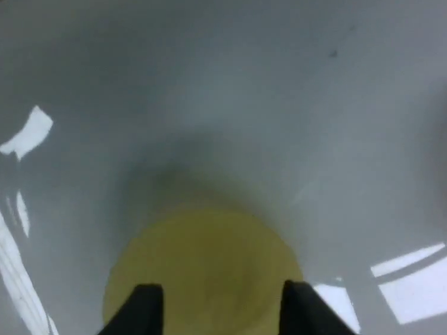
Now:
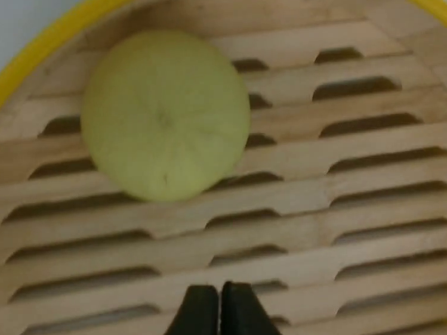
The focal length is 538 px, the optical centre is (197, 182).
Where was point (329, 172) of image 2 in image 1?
out of view
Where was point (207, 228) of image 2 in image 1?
out of view
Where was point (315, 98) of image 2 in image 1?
out of view
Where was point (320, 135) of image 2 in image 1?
out of view
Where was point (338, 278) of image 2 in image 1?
out of view
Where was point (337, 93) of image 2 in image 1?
out of view
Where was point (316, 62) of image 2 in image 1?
out of view
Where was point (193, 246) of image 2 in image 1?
out of view
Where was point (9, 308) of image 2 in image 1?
out of view
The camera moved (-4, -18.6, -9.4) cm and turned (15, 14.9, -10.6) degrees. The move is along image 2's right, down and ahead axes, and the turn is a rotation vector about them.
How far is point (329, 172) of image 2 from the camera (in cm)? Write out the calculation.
Same point in image 1: out of view, so can't triangulate
Depth ≈ 21.2 cm
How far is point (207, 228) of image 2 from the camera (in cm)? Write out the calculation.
Same point in image 1: out of view, so can't triangulate
Depth ≈ 20.4 cm
